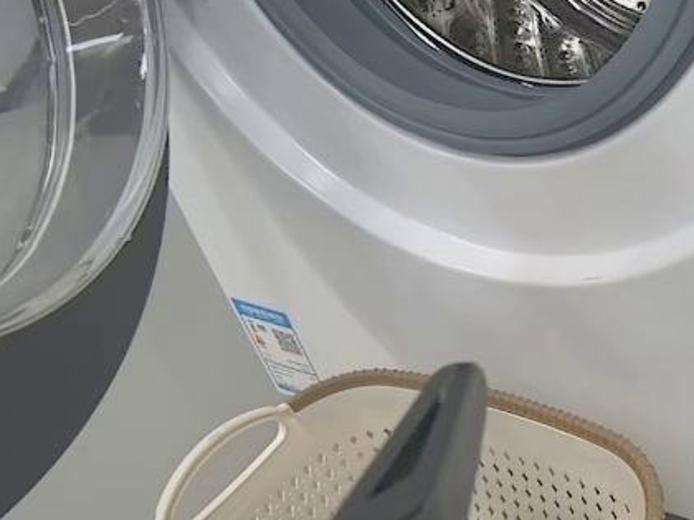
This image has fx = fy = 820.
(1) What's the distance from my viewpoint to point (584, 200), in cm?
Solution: 42.2 cm
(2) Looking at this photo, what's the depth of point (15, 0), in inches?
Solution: 18.3 in
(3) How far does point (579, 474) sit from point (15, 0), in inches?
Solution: 15.3 in
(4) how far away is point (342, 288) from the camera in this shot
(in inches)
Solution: 23.0 in
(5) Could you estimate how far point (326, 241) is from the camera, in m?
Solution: 0.565 m
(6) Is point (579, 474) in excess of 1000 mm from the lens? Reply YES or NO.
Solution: NO
